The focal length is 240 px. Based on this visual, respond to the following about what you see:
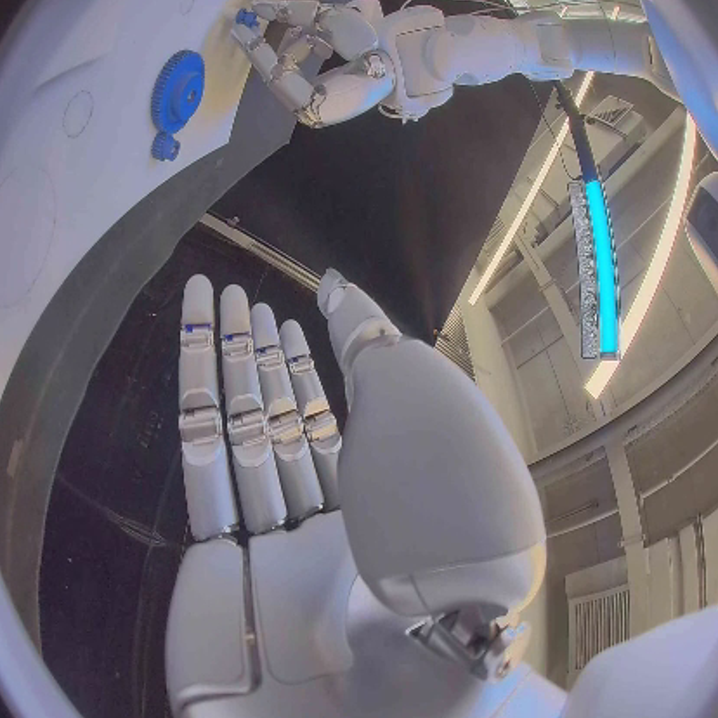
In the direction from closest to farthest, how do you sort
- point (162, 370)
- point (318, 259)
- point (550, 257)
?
1. point (162, 370)
2. point (318, 259)
3. point (550, 257)

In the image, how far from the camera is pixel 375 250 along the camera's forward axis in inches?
39.24

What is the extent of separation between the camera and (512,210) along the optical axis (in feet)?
8.002

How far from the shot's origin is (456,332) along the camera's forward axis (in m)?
1.856

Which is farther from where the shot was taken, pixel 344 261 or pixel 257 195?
pixel 344 261

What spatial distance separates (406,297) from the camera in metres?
1.157

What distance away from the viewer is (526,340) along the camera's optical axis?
2356 millimetres

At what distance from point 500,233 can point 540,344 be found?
1238mm

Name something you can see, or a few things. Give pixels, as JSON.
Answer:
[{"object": "gear", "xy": [179, 84]}]

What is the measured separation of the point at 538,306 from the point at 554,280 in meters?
0.315

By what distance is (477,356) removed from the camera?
197.4cm

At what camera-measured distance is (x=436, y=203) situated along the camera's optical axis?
88.6 cm

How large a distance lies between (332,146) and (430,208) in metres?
0.455

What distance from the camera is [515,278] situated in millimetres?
2534

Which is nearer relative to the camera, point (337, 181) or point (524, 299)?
point (337, 181)

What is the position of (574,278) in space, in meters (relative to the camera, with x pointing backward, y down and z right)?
(-1.902, -0.758, 2.413)

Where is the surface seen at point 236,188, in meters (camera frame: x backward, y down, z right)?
(-0.762, -0.537, -0.482)

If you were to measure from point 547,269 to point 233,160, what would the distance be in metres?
3.095
